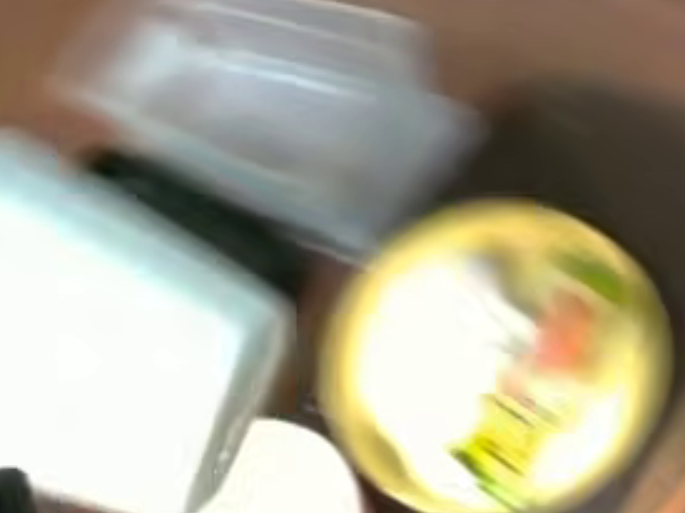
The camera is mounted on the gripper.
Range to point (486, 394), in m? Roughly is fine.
It's about 0.44 meters away.
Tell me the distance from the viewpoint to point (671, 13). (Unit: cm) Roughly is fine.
Somewhere near 52 centimeters.
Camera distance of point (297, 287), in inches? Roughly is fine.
Around 22 inches.
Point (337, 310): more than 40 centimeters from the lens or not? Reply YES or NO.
YES
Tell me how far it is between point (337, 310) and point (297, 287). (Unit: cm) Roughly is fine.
~4 centimeters
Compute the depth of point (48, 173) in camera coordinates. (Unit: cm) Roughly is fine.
Approximately 20 centimeters.
